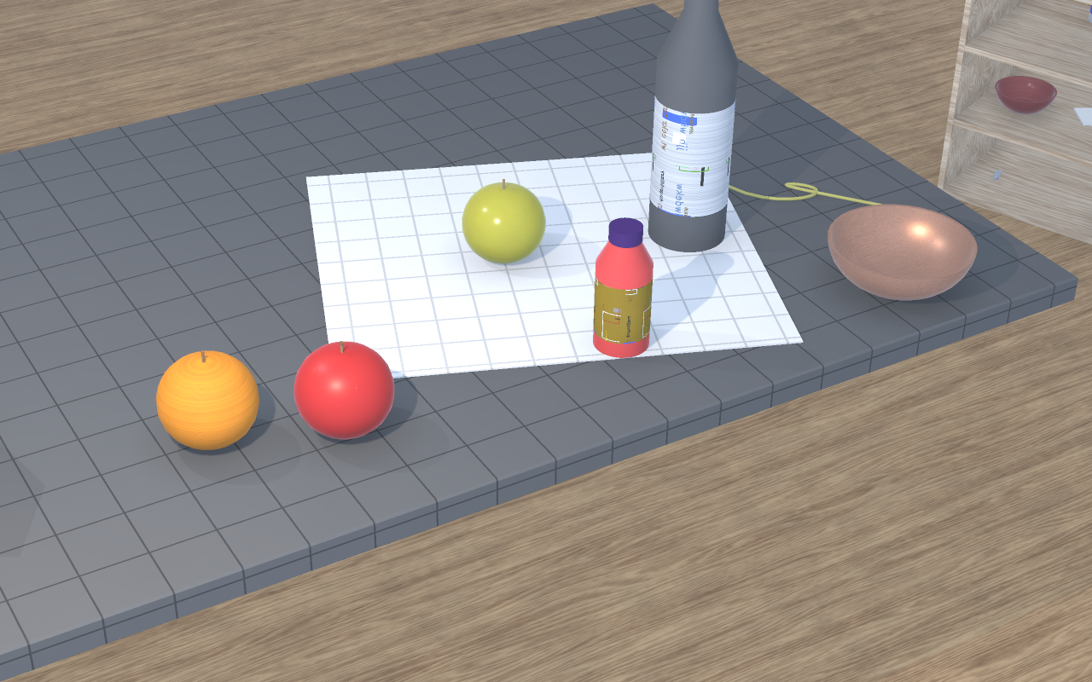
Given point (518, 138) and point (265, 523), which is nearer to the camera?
point (265, 523)

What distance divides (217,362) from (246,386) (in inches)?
1.21

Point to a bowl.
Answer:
(901, 251)

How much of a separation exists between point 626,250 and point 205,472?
40.4 centimetres

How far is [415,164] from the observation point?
193.4 centimetres

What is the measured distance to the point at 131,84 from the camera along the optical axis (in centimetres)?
369.1

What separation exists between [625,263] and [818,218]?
33.8cm

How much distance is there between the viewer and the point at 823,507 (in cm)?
260.1

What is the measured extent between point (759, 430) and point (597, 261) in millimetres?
1196

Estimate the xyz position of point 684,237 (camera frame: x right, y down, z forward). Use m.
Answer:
(0.134, -0.100, 1.780)

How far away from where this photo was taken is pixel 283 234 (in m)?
1.81

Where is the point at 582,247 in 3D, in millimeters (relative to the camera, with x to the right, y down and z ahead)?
(35, -91, 1793)

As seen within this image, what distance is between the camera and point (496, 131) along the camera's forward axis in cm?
199.8

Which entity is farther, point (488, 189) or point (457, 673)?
point (457, 673)

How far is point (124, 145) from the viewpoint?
196.0 cm

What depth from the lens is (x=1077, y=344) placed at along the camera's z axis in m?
2.96

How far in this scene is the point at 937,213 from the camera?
69.71 inches

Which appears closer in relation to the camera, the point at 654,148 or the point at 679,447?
the point at 654,148
